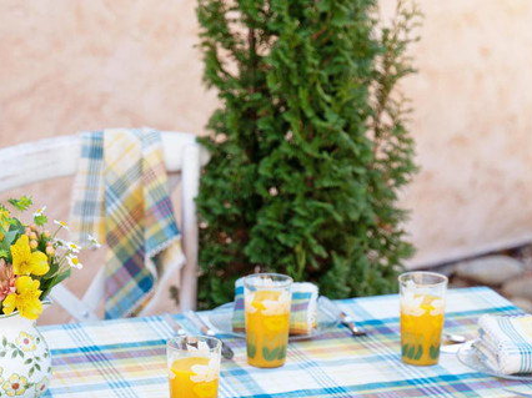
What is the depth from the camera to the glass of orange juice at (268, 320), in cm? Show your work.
Opposite edges: (268, 273), (268, 368)
Actual size across the view: about 13.2 cm
Size in the image = 368 - 273 = 95 px
Focal length: about 2440 px
Depth = focal length * actual size / size in the image = 2440 * 13.2 / 95 = 339.0 cm
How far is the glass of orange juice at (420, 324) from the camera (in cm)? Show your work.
Opposite edges: (423, 271), (423, 366)
Actual size across the view: about 13.2 cm
Size in the image = 366 - 271 = 95 px
Depth = focal length * actual size / size in the image = 2440 * 13.2 / 95 = 339.0 cm
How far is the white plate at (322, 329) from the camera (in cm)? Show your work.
Opposite edges: (205, 319), (339, 324)
Actual size across the view: about 19.6 cm
Size in the image = sqrt((339 - 205)^2 + (324 - 319)^2) = 134 px
Depth = focal length * actual size / size in the image = 2440 * 19.6 / 134 = 356.9 cm
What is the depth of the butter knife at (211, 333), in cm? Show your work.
Opposite edges: (190, 310), (233, 358)
Actual size across the view: about 9.4 cm
Size in the image = sqrt((233 - 190)^2 + (358 - 310)^2) = 64 px
Depth = focal length * actual size / size in the image = 2440 * 9.4 / 64 = 358.4 cm
